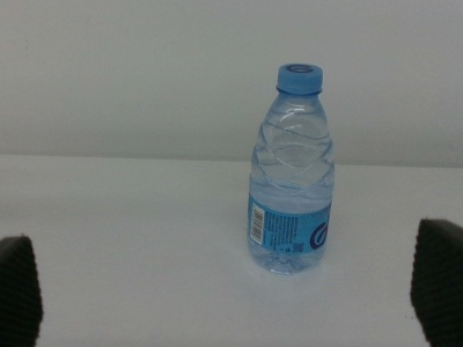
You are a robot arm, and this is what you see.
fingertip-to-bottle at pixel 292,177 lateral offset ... 5.4 cm to the right
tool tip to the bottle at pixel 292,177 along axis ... 24.0 cm
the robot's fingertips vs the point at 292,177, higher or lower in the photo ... lower
